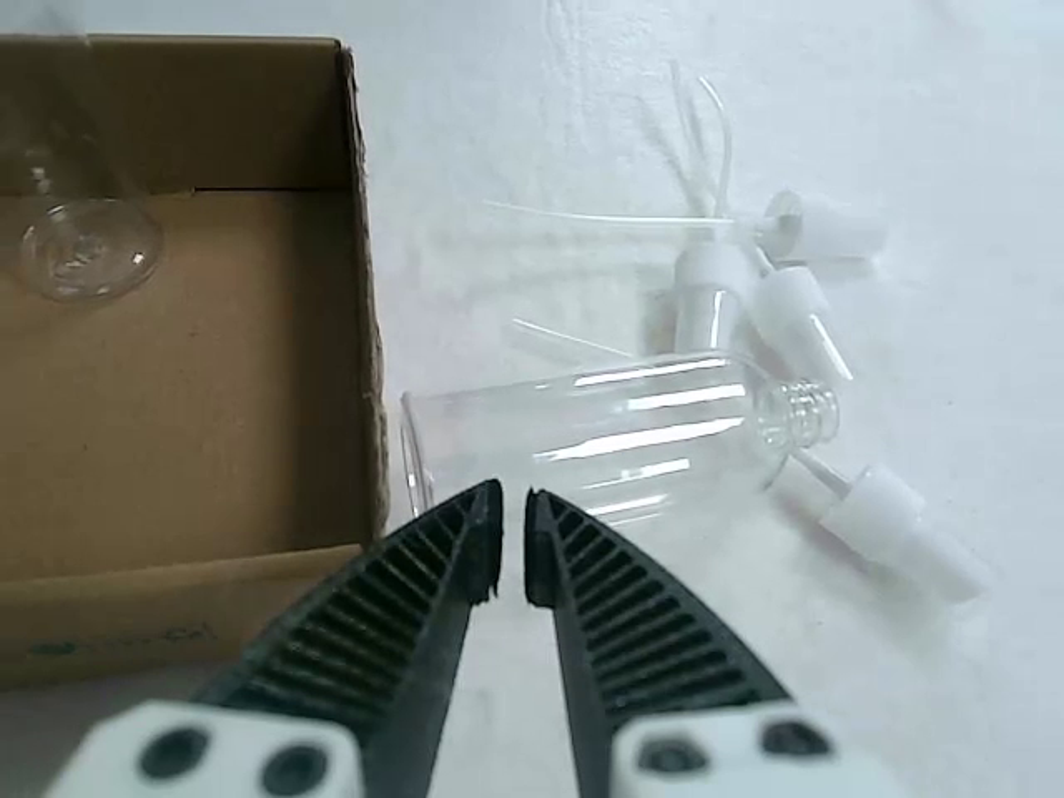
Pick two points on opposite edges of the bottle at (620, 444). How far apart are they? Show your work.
Real span ≈ 12.3 cm
Edge pixels: (408, 475), (839, 413)
Span in pixels = √((839 − 408)² + (475 − 413)²) = 435 px
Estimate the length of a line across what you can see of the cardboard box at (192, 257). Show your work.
Real span ≈ 15.2 cm
Edge pixels: (192, 39), (192, 659)
Span in pixels = 659 − 39 = 620 px
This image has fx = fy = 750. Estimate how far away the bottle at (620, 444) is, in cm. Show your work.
Distance = focal length × real span ÷ span in pixels = 750 × 12.3 ÷ 435 = 21.2 cm
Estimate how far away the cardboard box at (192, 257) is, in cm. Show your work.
Distance = focal length × real span ÷ span in pixels = 750 × 15.2 ÷ 620 = 18.4 cm
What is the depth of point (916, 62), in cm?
34.6
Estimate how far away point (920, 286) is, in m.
0.27
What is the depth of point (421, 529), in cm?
12.1
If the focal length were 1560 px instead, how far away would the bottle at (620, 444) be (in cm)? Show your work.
Distance = focal length × real span ÷ span in pixels = 1560 × 12.3 ÷ 435 = 44.1 cm
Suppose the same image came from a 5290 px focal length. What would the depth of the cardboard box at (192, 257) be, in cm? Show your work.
Distance = focal length × real span ÷ span in pixels = 5290 × 15.2 ÷ 620 = 129.7 cm
